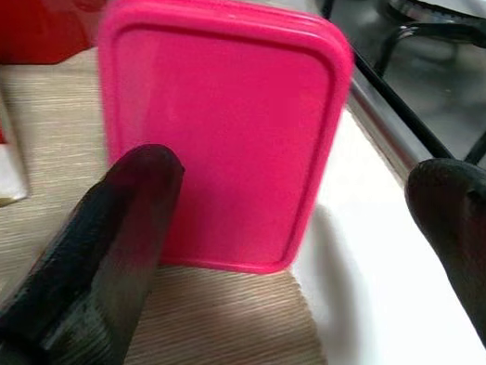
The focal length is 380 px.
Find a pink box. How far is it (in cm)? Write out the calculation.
Pixel: (223, 129)
Opposite edges: (104, 120), (330, 146)
Size in pixels = √((330 - 104)² + (146 - 120)²) = 227 px
Real size ≈ 6.3 cm
Depth = focal length · real size / size in pixels = 380 · 6.3 / 227 = 10.5 cm
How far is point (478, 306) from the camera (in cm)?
7.3
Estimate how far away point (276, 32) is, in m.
0.090
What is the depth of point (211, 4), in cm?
9.0
